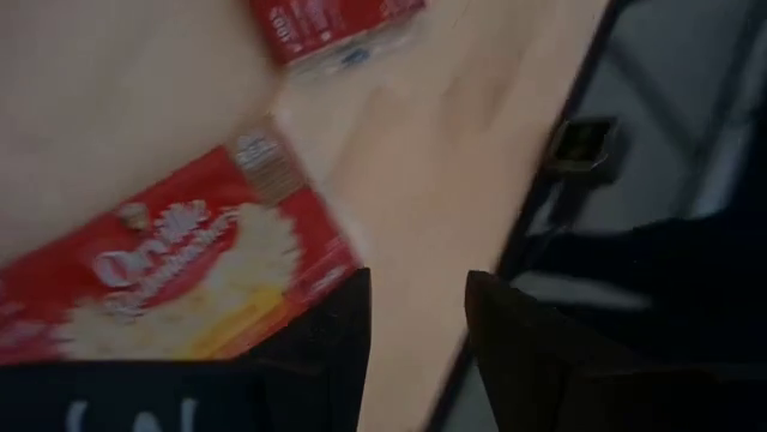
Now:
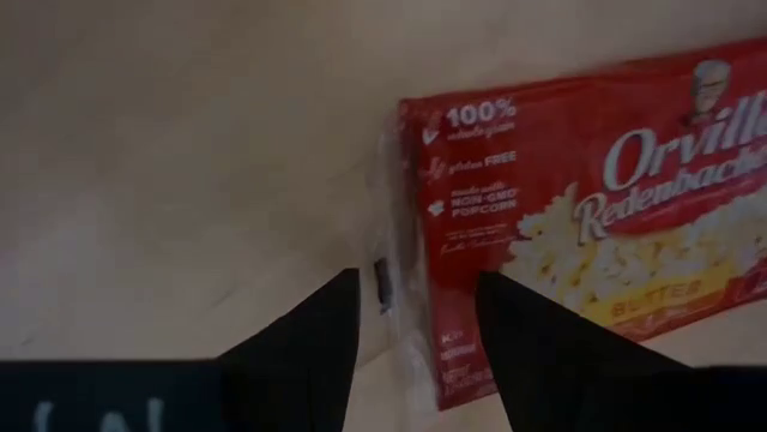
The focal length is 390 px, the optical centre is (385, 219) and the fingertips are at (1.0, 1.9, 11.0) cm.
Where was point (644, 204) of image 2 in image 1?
[161, 282]
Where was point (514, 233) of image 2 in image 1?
[55, 340]
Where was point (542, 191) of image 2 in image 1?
[59, 310]
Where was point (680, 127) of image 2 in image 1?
[135, 240]
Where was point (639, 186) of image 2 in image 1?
[144, 276]
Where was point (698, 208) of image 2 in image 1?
[203, 268]
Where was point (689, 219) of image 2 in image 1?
[204, 276]
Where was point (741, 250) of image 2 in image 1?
[265, 275]
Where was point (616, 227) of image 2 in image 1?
[152, 302]
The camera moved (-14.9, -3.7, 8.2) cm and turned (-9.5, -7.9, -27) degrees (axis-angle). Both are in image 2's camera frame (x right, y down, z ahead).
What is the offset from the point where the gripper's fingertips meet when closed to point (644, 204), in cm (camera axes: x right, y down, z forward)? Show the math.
Match in image 1: (161, 282)
Lens distortion: small
Without the rotation = (161, 282) rotated by (9.5, 7.9, 27) degrees = (235, 127)
Disparity in x = 235 - 644 = -409 px
Pixels from centre = 235 - 385 = -150 px
Depth = (focal length × move right - pixels from centre × move ahead) / disparity = (390 × (-14.9) - (-150) × 8.2) / (-409) = (-5811 - (-1230)) / (-409) = -4581 / (-409) = 11.2 cm
Right of the camera = (x - centre x) × depth / focal length = (644 - 385) × 11.2 / 390 = 7.4 cm
Down from the camera = (y - centre y) × depth / focal length = (204 - 219) × 11.2 / 390 = -0.4 cm
Offset = (right, down, depth) - fingertips = (7.4, -0.4, 11.2) - (1.0, 1.9, 11.0) = (6.4, -2.3, 0.2) cm
Would closing now pinch that exact spot? no
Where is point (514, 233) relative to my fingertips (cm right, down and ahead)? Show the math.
Match in image 1: (55, 340)
Lens distortion: small
Without the rotation = (55, 340) rotated by (9.5, 7.9, 27) degrees = (136, 133)
Disparity in x = 136 - 514 = -378 px
Pixels from centre = 136 - 385 = -249 px
Depth = (focal length × move right - pixels from centre × move ahead) / disparity = (390 × (-14.9) - (-249) × 8.2) / (-378) = (-5811 - (-2041.8)) / (-378) = -3769.2 / (-378) = 10.0 cm
Right of the camera = (x - centre x) × depth / focal length = (514 - 385) × 10.0 / 390 = 3.3 cm
Down from the camera = (y - centre y) × depth / focal length = (233 - 219) × 10.0 / 390 = 0.4 cm
Offset = (right, down, depth) - fingertips = (3.3, 0.4, 10.0) - (1.0, 1.9, 11.0) = (2.3, -1.5, -1.0) cm
Would closing now pinch that exact spot? maybe
